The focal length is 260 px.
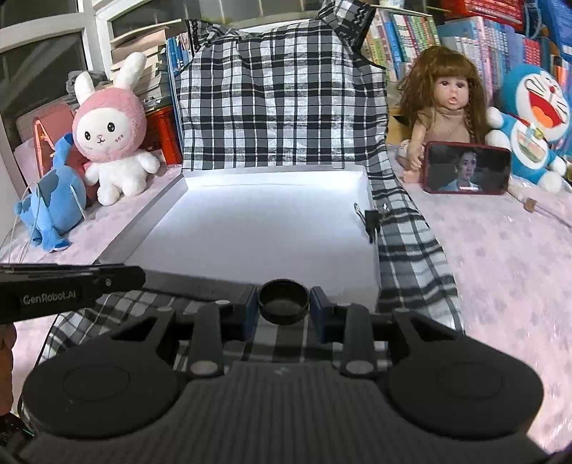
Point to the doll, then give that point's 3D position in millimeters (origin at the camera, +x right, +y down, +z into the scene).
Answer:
(443, 117), at (274, -186, 366)

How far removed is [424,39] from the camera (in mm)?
402

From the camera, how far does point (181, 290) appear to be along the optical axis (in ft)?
0.805

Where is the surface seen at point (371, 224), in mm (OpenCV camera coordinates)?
(90, -3, 260)

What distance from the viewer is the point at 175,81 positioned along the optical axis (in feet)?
1.453

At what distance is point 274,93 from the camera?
448 millimetres

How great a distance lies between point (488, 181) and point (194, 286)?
448mm

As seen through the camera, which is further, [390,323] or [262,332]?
[262,332]

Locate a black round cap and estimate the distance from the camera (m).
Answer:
[283, 301], 0.158 m

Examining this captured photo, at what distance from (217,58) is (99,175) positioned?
34.6 cm

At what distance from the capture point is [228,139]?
0.484m

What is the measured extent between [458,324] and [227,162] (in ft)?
1.499

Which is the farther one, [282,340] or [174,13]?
[174,13]

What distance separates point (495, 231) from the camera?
0.269m

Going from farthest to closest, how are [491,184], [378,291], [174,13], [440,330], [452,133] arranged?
[174,13] > [452,133] > [491,184] > [378,291] > [440,330]

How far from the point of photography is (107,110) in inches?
14.96

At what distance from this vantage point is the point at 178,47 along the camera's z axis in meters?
0.422

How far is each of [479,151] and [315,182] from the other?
271mm

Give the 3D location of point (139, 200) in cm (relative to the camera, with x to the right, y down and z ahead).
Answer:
(-27.6, -5.3, 46.3)

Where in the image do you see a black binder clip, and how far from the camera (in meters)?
(371, 218), 0.268 meters
